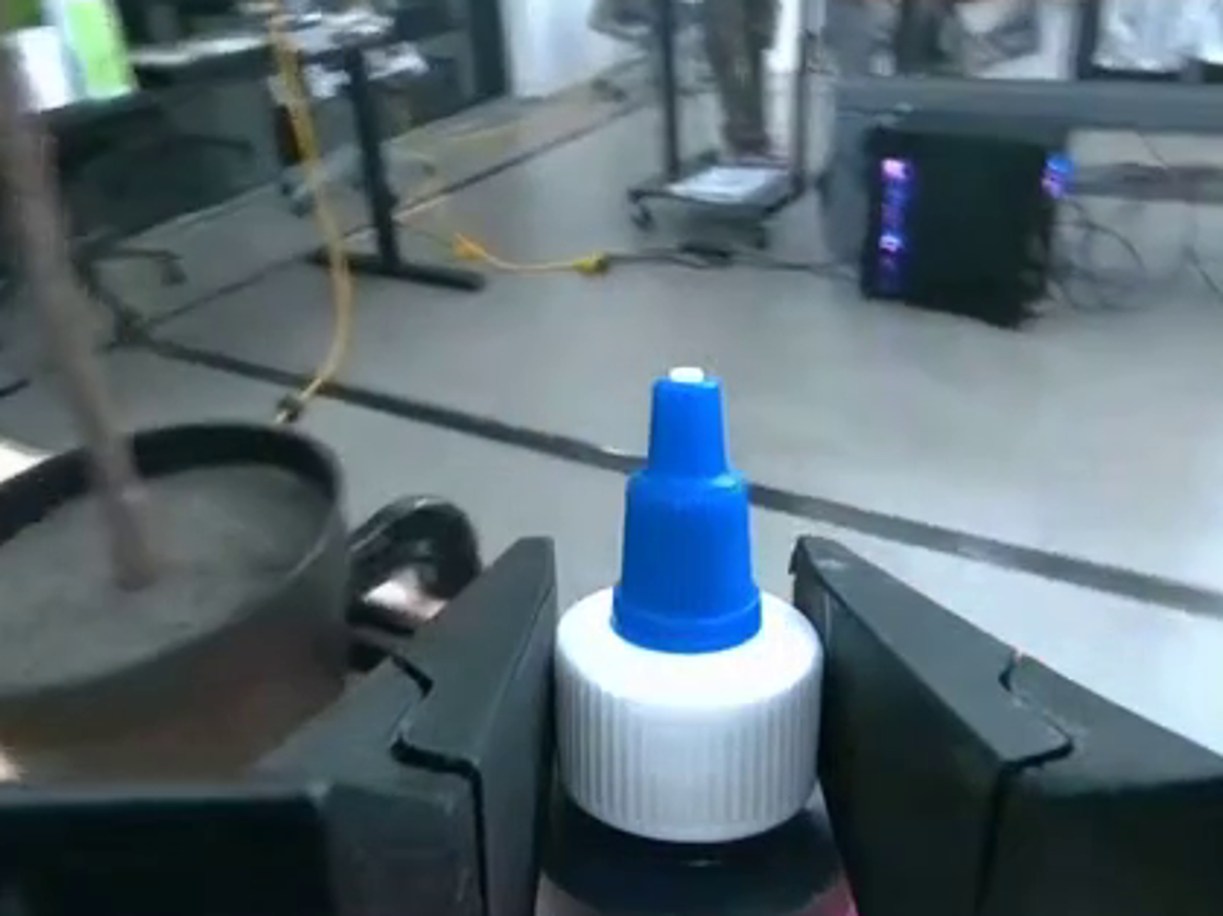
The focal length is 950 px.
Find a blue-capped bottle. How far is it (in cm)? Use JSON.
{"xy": [690, 657], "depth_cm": 9.0}
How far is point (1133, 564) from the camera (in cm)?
156.8
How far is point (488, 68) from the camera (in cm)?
460.2
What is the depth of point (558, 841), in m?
0.092
